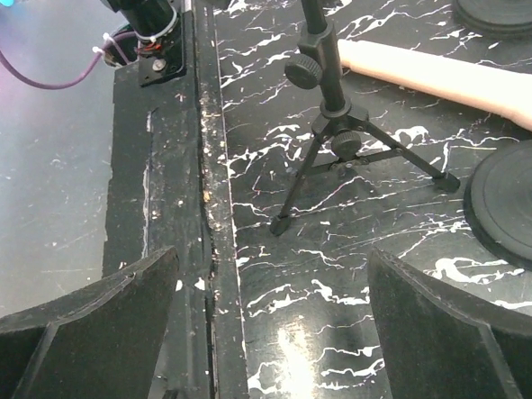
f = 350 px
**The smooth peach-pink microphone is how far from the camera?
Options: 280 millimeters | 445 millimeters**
280 millimeters

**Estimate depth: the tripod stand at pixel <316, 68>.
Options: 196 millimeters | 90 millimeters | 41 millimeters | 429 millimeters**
196 millimeters

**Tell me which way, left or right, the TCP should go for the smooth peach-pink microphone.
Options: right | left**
right

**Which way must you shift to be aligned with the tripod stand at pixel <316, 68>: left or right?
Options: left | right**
right

